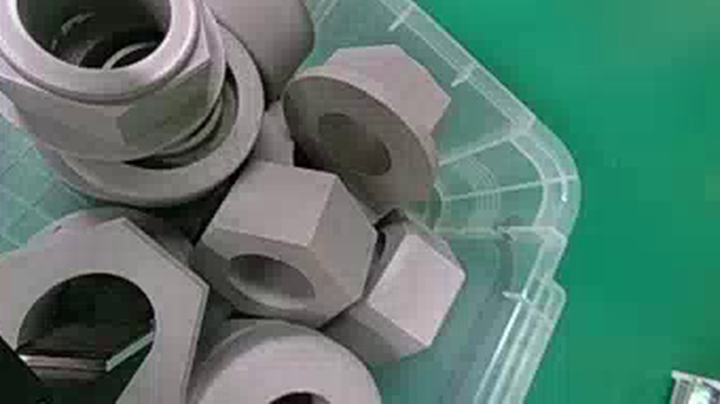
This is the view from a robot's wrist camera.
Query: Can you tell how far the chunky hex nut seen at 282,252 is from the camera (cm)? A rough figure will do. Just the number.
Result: 22
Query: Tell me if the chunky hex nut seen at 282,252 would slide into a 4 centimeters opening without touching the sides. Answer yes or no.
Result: no
